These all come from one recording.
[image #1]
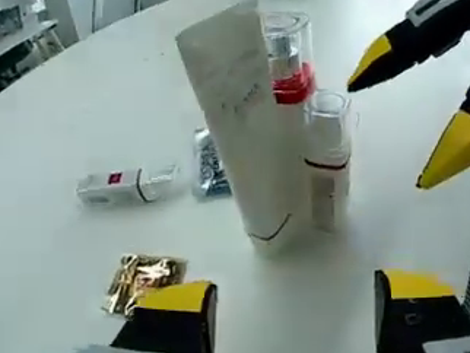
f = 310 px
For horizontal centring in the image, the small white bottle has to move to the left.
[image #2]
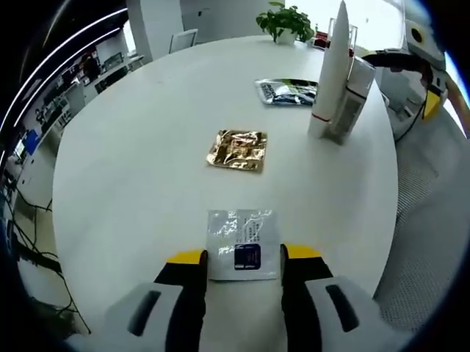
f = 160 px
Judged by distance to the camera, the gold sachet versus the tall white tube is farther.
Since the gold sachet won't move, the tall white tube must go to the left in the image to meet it.
